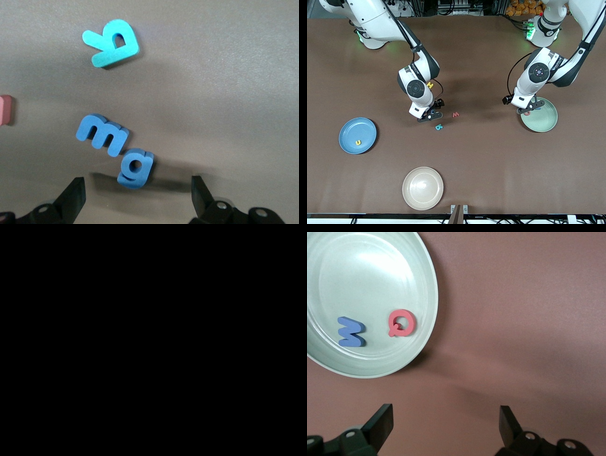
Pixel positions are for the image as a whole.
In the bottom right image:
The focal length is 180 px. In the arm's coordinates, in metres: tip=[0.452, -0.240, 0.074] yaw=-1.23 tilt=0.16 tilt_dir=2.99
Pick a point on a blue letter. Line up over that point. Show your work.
Blue letter: pixel (351, 332)
Going straight down, the gripper lands at: (454, 377)
Gap right in the image ≈ -0.128 m
Gap up in the image ≈ 0.066 m
Image right, in the arm's axes = (cos(yaw), sin(yaw)) = (cos(-1.23), sin(-1.23)) = (0.334, -0.942)
Image up, in the arm's axes = (-sin(yaw), cos(yaw)) = (0.942, 0.334)
Move = gap right * image right + gap up * image up = -0.128 * (0.334, -0.942) + 0.066 * (0.942, 0.334) = (0.019, 0.143) m
New position = tip + move = (0.452, -0.240) + (0.019, 0.143) = (0.471, -0.097) m
Distance to move = sqrt(0.019^2 + 0.143^2) = 0.144 m
Lined up to begin with (within 0.02 m)? 0.144 >= 0.02, so no
